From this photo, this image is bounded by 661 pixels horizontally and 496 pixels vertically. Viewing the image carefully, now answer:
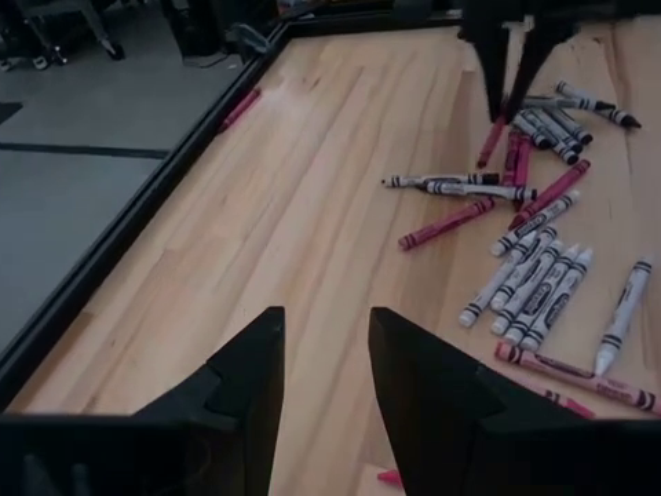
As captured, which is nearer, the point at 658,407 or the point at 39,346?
the point at 658,407

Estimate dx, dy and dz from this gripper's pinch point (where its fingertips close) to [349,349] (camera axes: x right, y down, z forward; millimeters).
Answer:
(11, 45, 177)

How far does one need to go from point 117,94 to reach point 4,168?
31.67 inches

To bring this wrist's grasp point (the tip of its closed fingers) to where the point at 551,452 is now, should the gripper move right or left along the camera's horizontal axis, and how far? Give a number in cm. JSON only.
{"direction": "right", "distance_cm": 2.2}

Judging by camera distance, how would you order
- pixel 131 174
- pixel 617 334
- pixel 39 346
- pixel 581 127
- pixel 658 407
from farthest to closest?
1. pixel 131 174
2. pixel 581 127
3. pixel 39 346
4. pixel 617 334
5. pixel 658 407

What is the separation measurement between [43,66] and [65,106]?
3.222ft

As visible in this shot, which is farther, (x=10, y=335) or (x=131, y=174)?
(x=131, y=174)

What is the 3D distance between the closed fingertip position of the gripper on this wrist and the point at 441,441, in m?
0.044

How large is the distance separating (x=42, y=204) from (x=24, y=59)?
7.496 ft

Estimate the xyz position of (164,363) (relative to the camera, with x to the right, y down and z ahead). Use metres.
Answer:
(-0.115, 0.080, 0.299)

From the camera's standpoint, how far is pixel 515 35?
49.1 cm

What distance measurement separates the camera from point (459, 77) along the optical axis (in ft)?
1.612

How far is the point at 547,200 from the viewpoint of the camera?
0.340m

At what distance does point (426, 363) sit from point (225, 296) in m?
0.273

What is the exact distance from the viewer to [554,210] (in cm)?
33.2

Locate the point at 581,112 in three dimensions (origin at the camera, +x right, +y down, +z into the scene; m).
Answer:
(0.220, -0.120, 0.413)

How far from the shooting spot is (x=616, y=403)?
0.242 meters

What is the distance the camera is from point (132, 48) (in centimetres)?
321.9

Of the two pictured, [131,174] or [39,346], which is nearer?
[39,346]

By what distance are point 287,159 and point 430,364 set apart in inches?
15.21

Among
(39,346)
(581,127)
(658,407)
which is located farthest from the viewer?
(581,127)

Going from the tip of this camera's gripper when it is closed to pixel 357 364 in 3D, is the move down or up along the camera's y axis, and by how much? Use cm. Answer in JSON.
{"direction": "down", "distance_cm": 5.2}

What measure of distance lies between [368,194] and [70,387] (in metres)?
0.272

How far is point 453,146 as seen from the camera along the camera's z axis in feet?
1.347

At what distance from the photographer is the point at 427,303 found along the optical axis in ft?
0.988

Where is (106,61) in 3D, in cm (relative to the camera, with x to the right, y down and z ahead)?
(-164.8, -137.6, 314.2)

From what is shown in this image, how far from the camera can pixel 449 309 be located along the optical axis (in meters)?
0.295
